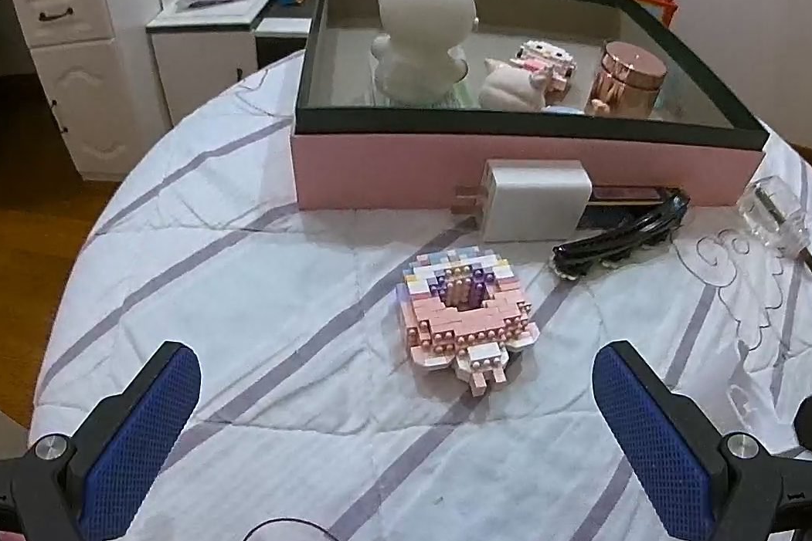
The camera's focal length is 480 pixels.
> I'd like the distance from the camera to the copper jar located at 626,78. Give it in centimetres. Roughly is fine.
Depth: 27cm.
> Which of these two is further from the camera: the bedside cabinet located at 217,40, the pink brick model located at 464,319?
The bedside cabinet lies farther out.
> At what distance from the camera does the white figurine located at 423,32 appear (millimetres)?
213mm or so.
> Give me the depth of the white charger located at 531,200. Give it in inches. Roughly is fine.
The camera is 8in from the white charger located at 531,200.
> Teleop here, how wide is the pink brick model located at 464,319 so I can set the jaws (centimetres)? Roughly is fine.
About 5cm.
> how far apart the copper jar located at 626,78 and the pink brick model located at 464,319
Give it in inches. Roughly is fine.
Estimated: 8in.
